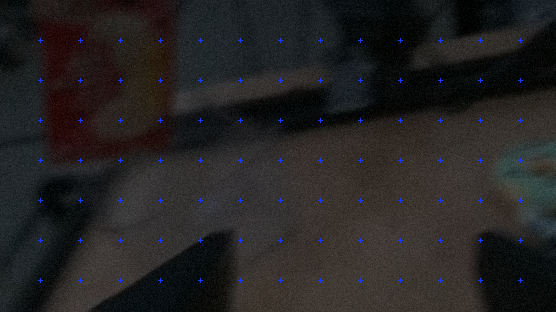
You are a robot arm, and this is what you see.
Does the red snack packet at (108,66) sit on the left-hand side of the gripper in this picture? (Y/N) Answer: Y
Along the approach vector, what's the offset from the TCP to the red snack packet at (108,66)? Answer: 310 millimeters
